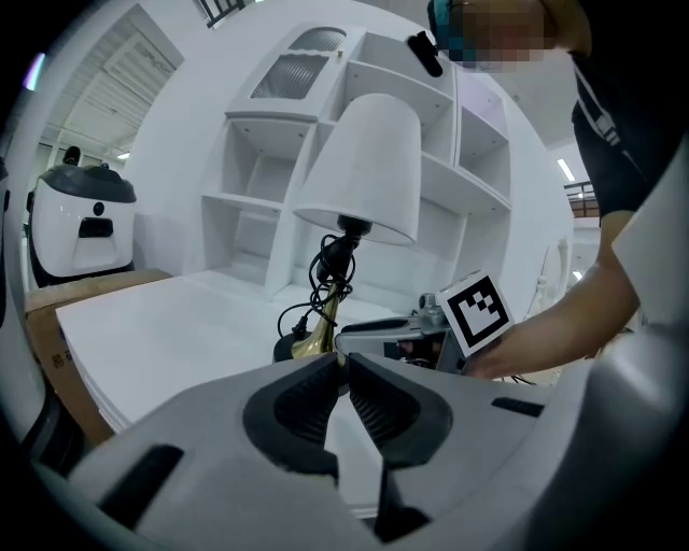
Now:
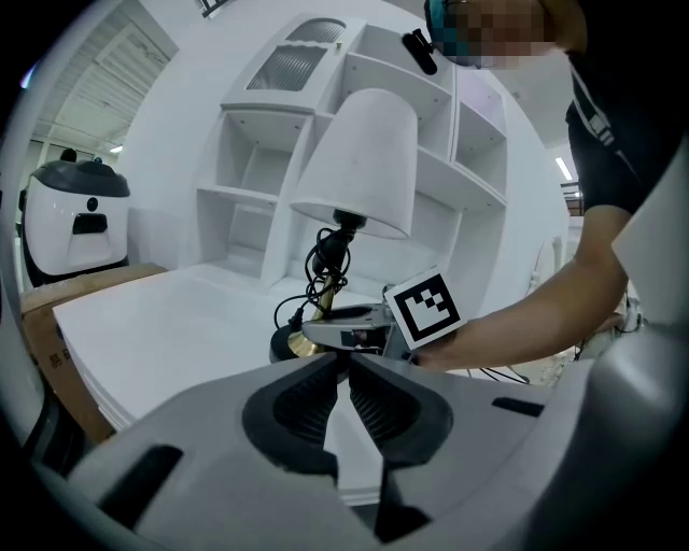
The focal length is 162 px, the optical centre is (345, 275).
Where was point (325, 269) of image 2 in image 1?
[330, 276]
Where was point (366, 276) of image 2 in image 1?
[372, 283]
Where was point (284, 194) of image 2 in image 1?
[288, 201]
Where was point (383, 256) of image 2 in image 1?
[388, 263]
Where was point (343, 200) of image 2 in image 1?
[348, 206]
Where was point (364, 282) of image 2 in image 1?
[370, 290]
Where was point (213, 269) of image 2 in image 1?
[217, 276]
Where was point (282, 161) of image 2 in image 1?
[287, 169]
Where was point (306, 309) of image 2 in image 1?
[310, 317]
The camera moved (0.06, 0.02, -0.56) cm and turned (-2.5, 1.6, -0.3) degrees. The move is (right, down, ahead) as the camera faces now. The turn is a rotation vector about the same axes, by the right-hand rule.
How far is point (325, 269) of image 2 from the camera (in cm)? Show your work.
Match in image 1: (330, 276)
Lens distortion: small
With the camera's turn undone = (330, 276) rotated by (2.5, -1.6, 0.3) degrees = (325, 269)
Disparity in x = 325 - 325 = 0 px, too small to triangulate
Estimated depth ~ 20.8 cm
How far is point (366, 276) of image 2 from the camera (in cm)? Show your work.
Match in image 1: (372, 283)
Lens distortion: small
With the camera's turn undone = (372, 283) rotated by (2.5, -1.6, 0.3) degrees = (367, 276)
Disparity in x = 367 - 366 = 1 px, too small to triangulate
Estimated depth ~ 67.8 cm
